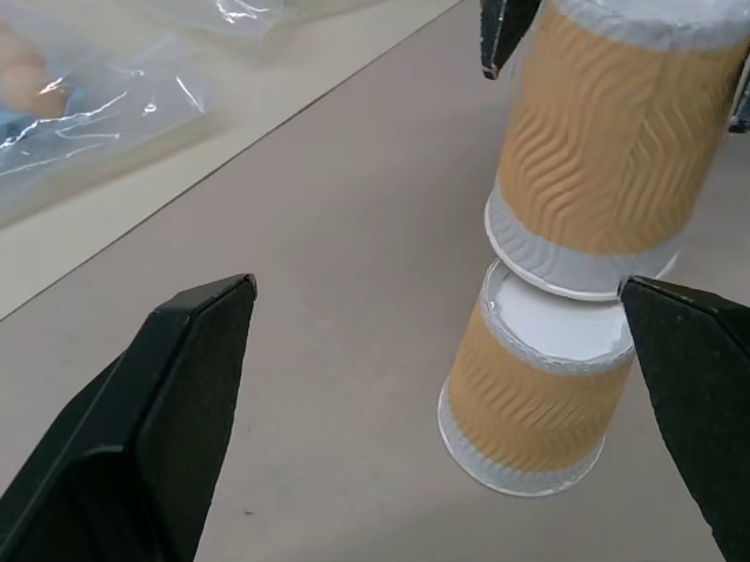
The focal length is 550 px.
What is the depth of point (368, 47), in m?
0.455
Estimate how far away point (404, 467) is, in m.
0.222
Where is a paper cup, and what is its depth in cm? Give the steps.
Position in the image: (619, 120)
Endpoints: (524, 91), (715, 150)
Apparent span = √((715 − 524)² + (150 − 91)²) = 200 px
Physical span ≈ 5.0 cm
Depth = focal length × physical span ÷ apparent span = 550 × 5.0 ÷ 200 = 13.8 cm
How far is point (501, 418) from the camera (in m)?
0.187
